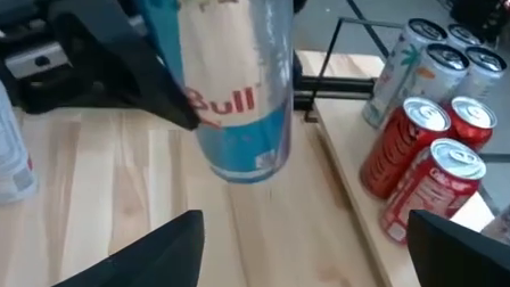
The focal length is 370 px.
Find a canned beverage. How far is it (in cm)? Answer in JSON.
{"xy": [421, 33], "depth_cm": 46.8}
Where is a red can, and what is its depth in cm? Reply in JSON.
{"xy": [419, 122], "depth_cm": 39.0}
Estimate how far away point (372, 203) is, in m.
0.462
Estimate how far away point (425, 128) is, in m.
0.387
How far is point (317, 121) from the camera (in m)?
0.619
